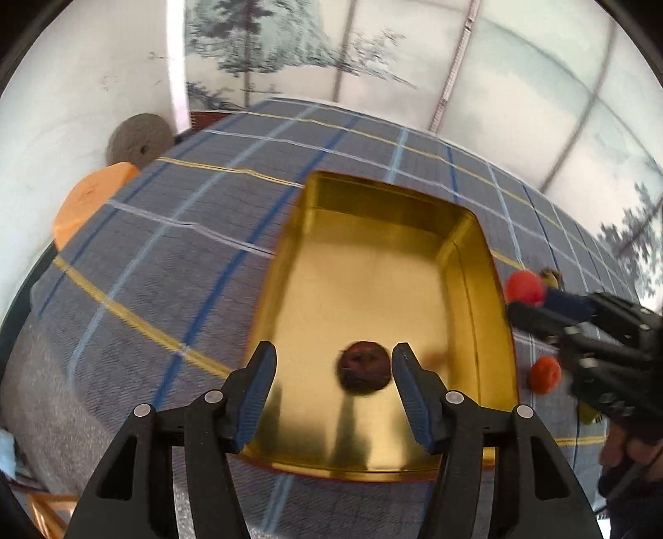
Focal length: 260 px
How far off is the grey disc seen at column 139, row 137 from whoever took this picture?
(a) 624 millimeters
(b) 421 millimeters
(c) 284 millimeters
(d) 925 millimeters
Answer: (d) 925 millimeters
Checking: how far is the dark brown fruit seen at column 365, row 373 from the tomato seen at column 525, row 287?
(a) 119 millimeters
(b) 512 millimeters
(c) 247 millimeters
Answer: (a) 119 millimeters
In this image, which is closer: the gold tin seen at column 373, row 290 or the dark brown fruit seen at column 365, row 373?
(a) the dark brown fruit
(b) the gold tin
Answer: (a) the dark brown fruit
